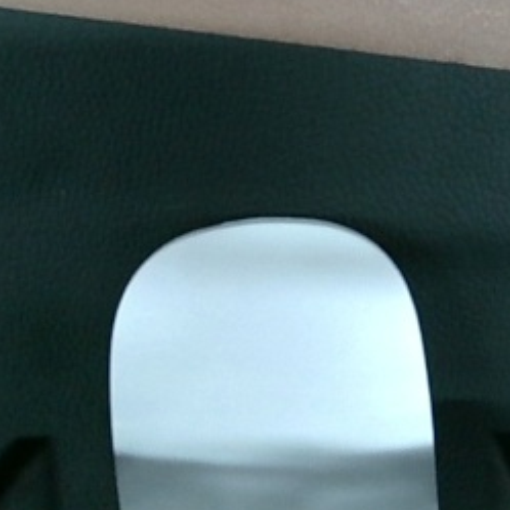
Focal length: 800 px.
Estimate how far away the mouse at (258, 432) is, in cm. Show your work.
Physical size ≈ 5.8 cm
Edge pixels: (114, 443), (431, 421)
Apparent size = √((431 − 114)² + (443 − 421)²) = 318 px
Distance = focal length × physical size / apparent size = 800 × 5.8 / 318 = 14.6 cm
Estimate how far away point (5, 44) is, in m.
0.149
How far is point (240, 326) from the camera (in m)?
0.142
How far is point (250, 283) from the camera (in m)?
0.144
